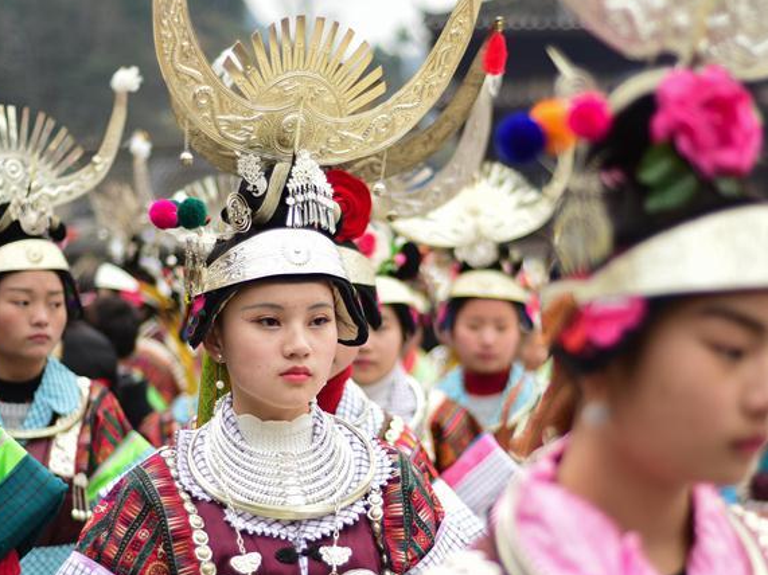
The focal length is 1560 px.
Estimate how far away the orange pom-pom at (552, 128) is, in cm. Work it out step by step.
Opposite edges: (544, 99), (570, 149)
Actual span ~ 8.3 cm
Apparent span = sqrt((570 - 544)**2 + (149 - 99)**2) = 56 px
Depth = focal length * actual span / apparent span = 1560 * 8.3 / 56 = 231.2 cm
